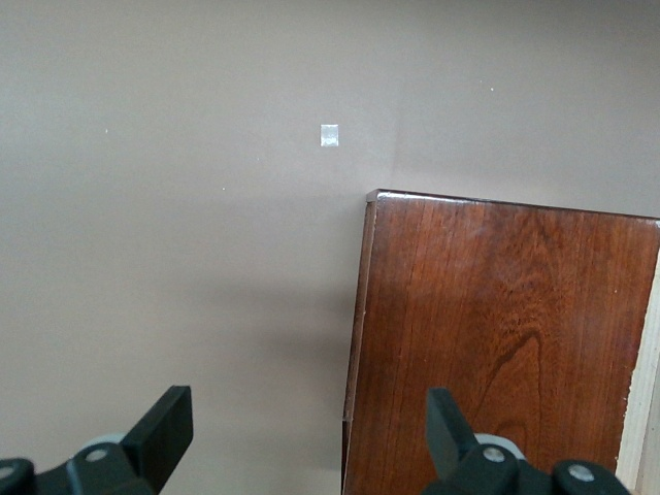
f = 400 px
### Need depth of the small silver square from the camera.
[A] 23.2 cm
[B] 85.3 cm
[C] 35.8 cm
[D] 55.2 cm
[D]

